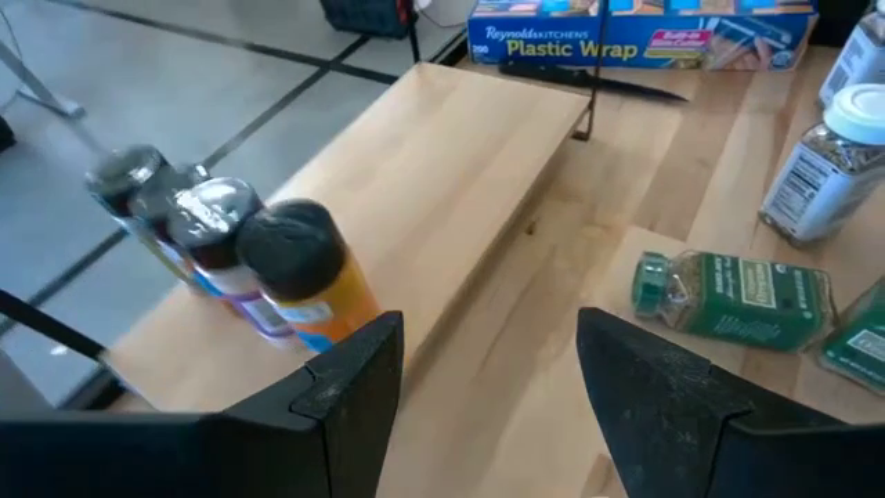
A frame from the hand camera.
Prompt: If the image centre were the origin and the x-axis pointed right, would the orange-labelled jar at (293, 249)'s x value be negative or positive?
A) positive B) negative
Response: B

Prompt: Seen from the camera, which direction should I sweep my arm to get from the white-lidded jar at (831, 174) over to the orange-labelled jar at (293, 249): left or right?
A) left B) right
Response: A

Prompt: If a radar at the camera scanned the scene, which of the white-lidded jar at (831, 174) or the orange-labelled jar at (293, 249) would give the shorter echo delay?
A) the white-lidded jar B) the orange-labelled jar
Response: B

